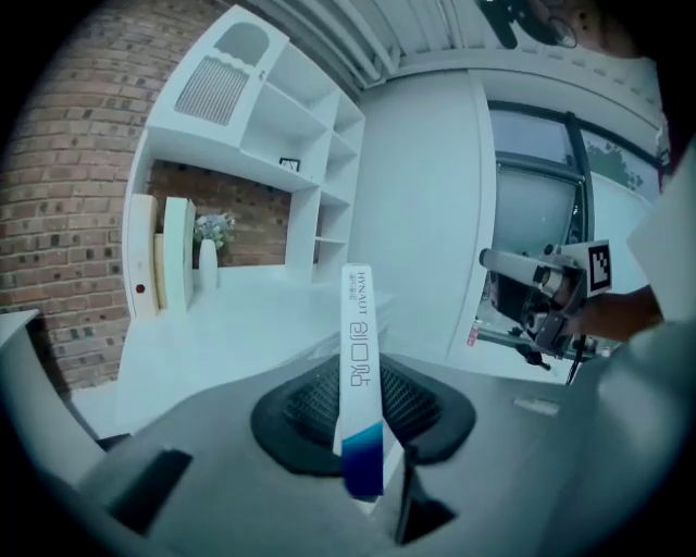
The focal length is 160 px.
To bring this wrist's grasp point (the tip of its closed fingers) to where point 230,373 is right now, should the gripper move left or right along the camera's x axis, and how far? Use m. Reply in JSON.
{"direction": "left", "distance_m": 0.221}

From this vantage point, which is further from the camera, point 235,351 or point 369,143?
point 369,143

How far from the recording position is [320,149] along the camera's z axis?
70.2cm

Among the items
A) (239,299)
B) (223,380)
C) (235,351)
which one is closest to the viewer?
(223,380)

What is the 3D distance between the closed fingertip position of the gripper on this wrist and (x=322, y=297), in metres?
0.598

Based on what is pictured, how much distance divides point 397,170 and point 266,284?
1.182 m

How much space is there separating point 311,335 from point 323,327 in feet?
0.168

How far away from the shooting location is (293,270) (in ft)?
2.882

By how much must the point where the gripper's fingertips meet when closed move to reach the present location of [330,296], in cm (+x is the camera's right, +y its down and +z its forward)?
(-10.9, 3.2, 61.4)

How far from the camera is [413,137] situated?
38.90 inches

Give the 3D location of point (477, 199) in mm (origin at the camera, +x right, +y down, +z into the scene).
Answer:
(809, -503, 850)

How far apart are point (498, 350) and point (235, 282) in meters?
1.839

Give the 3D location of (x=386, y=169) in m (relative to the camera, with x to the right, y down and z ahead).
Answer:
(0.264, -0.843, 1.128)

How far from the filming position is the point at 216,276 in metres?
0.575

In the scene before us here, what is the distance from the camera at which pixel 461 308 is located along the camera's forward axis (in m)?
0.977

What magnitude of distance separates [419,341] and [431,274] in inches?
19.91

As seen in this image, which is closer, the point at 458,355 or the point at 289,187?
the point at 289,187

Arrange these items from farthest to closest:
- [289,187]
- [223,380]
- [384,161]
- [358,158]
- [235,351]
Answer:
[384,161], [358,158], [289,187], [235,351], [223,380]

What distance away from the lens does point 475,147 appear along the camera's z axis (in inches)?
31.03

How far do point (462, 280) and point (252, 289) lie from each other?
119.7 centimetres

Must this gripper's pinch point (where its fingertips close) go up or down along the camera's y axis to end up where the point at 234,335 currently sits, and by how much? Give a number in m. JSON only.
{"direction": "down", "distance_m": 0.083}

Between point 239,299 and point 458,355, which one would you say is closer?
point 239,299

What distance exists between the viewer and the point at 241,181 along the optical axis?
2.158 feet

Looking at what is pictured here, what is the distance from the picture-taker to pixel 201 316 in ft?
1.182

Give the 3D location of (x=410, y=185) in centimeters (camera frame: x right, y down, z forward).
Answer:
(41.7, -66.3, 105.7)

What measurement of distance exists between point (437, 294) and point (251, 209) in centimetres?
124.5

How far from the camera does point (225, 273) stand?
2.079 feet
